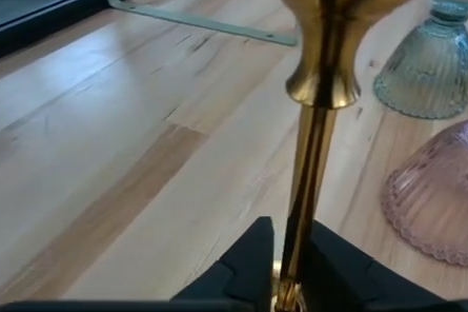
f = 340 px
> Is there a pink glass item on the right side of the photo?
Yes, there is.
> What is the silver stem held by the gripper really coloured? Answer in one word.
Gold
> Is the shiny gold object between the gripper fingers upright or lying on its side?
It is upright.
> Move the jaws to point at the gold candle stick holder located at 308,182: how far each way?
0.2 centimetres to the right / 2.8 centimetres up
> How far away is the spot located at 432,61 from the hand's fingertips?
approx. 19.8 centimetres
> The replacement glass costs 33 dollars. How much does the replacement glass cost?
33 dollars
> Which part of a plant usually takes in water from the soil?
The roots usually take in water from the soil.
